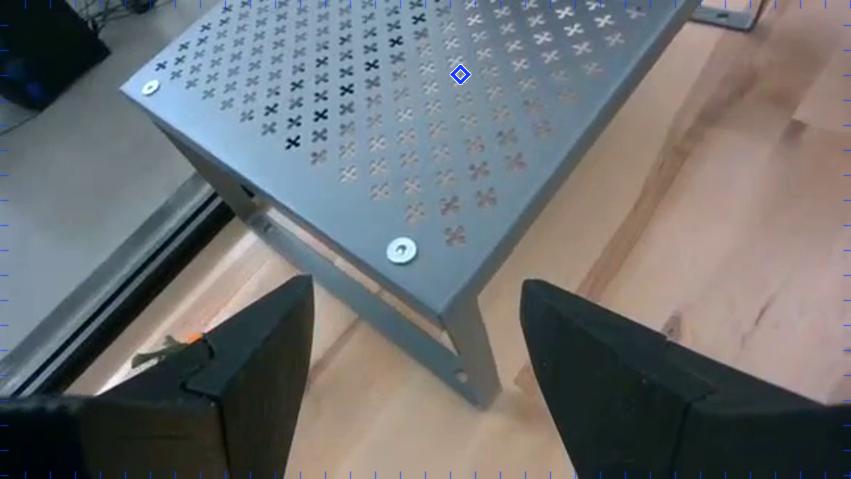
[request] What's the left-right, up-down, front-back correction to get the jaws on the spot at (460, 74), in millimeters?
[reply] 23 millimetres right; 41 millimetres up; 98 millimetres forward.
